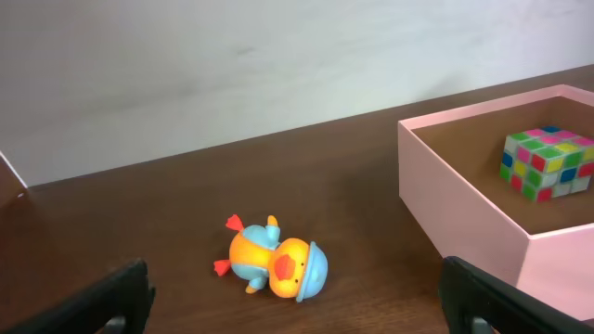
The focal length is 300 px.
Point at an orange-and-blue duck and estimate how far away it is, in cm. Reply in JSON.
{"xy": [288, 263], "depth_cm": 26.9}
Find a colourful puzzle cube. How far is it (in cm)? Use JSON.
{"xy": [548, 161], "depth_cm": 29.6}
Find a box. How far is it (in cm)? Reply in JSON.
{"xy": [524, 239], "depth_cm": 17.8}
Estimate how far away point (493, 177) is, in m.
0.368
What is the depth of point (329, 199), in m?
0.399
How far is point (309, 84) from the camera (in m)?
0.587
